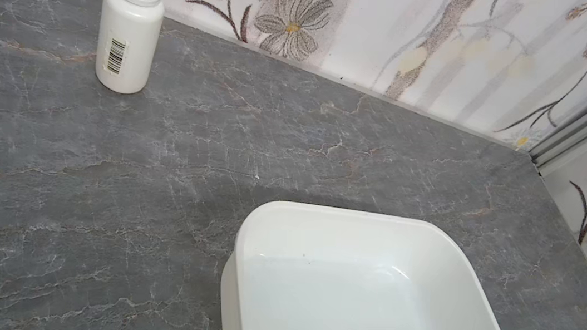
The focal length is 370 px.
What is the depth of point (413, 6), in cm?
50.9
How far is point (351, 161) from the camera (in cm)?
46.0
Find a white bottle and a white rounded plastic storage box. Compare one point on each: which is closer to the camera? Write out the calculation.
White bottle: pixel (132, 10), depth ≈ 30.3 cm
White rounded plastic storage box: pixel (358, 316), depth ≈ 34.2 cm
Compare the depths: 30.3 < 34.2
Answer: white bottle
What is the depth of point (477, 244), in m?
0.487
